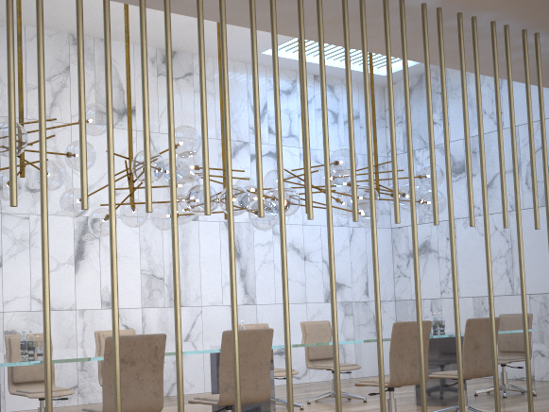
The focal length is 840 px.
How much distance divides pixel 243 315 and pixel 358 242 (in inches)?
107

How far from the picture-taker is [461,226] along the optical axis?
13.6 m

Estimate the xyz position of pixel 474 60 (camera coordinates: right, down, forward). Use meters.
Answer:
(0.92, -0.67, 4.02)

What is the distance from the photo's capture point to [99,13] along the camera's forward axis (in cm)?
1069

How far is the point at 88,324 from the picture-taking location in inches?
430

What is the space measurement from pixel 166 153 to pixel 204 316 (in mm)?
2418

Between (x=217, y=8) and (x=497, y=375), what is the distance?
6.84 ft

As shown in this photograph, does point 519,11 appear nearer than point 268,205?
Yes

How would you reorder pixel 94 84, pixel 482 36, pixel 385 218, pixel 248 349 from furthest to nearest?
pixel 385 218 > pixel 94 84 > pixel 248 349 > pixel 482 36

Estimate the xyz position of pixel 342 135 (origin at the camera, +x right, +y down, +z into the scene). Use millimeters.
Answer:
(1126, -1170, 14283)

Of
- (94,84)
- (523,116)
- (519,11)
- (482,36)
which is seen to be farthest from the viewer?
(523,116)

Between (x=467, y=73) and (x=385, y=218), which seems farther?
(x=385, y=218)

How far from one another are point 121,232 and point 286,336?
337 inches

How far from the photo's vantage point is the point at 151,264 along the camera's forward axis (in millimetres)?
11650

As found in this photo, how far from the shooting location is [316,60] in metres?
13.4

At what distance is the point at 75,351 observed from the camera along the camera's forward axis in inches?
292

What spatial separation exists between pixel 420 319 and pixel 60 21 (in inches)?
336

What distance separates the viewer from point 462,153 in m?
13.6

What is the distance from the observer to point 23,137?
630cm

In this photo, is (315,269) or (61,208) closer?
(61,208)

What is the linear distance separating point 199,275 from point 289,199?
14.7 feet

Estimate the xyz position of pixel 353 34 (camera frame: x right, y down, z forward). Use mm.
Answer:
(395, -863, 4343)

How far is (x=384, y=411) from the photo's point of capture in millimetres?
3373
